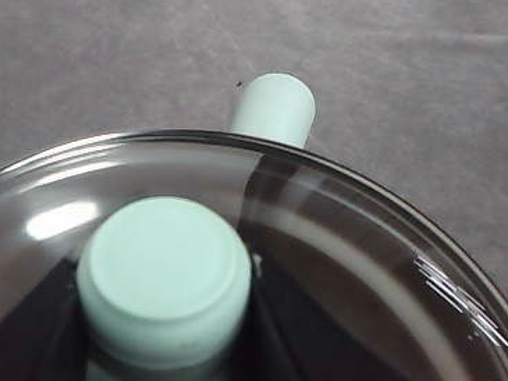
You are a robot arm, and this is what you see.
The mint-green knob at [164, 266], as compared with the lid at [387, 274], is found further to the left in the image.
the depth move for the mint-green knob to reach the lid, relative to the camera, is farther
